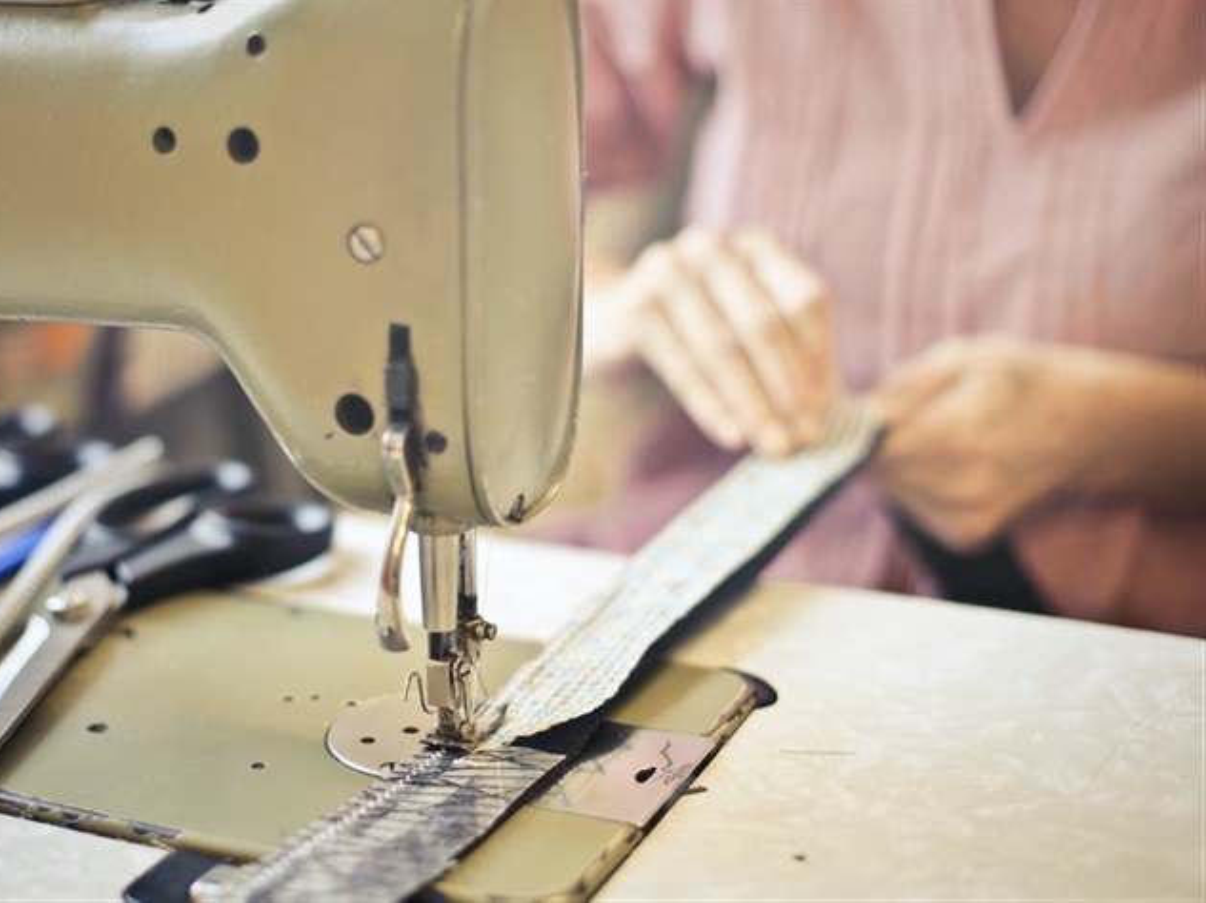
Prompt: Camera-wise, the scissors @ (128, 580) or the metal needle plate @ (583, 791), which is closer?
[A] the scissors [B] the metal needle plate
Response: B

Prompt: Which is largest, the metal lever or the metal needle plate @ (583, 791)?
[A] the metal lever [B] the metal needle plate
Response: B

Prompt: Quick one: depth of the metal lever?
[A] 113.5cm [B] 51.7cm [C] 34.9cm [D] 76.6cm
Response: D

